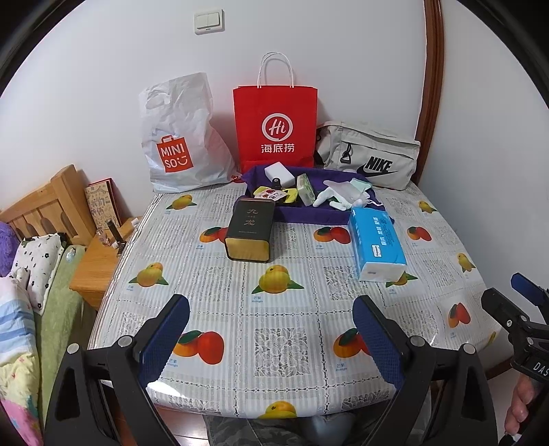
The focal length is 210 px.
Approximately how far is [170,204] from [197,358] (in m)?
0.416

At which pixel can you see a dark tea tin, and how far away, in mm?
[250,232], 367 mm

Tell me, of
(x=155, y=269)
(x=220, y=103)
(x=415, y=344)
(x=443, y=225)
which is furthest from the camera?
(x=220, y=103)

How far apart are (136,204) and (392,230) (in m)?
0.928

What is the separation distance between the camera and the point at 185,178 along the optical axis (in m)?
0.526

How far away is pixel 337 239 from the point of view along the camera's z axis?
44.2 centimetres

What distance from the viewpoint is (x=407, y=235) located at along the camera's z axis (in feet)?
1.466

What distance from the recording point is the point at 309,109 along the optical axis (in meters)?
0.499

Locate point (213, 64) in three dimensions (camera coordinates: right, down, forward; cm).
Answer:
(-17.5, -53.4, 46.3)

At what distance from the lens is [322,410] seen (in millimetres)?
213

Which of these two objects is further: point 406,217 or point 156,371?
point 406,217

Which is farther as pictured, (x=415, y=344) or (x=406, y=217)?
(x=406, y=217)

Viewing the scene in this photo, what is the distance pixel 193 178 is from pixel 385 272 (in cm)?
51.0

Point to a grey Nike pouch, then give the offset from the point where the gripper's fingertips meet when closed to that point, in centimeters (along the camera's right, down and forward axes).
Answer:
[371, 154], offset (30.0, -28.6, 41.6)

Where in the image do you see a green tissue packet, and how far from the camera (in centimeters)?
(305, 189), 48.5 centimeters

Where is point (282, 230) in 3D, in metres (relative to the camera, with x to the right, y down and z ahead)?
(0.024, -0.017, 0.460)

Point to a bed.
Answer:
(34, 292)

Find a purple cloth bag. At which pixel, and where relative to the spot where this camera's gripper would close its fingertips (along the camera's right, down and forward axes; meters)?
(309, 214), offset (0.085, -0.087, 0.331)

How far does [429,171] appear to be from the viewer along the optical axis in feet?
2.218

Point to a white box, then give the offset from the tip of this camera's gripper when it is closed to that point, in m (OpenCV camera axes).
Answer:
[280, 173], offset (0.024, -0.209, 0.417)

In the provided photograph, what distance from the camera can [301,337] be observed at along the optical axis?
293 millimetres

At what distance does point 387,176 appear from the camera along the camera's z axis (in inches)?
22.71

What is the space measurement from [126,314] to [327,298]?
0.363 m
